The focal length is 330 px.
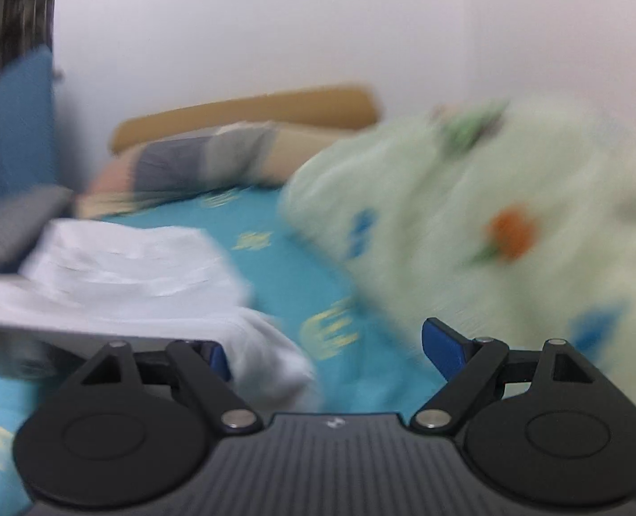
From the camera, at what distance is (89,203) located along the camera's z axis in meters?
0.582

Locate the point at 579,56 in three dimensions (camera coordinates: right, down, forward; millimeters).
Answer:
(592, -459, 472)

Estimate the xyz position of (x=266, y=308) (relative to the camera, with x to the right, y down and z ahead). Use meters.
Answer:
(-0.054, 0.053, 0.340)

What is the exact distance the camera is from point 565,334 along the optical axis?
0.166 metres

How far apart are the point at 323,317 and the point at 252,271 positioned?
0.405 feet

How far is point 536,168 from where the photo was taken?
0.710ft

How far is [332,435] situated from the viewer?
0.176 ft

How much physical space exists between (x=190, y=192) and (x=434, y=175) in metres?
0.506

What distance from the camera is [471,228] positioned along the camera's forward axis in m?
0.241

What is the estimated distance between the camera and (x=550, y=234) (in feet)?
0.632

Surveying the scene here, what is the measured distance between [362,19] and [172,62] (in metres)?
0.635

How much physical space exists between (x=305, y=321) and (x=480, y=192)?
200mm

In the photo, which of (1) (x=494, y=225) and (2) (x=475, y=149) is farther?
(2) (x=475, y=149)

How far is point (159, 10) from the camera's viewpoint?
778 mm

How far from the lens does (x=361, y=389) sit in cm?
24.8

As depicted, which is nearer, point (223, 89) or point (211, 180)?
point (211, 180)

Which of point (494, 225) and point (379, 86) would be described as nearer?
point (494, 225)

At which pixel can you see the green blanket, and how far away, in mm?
(510,217), 219 mm

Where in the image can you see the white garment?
(144,275)
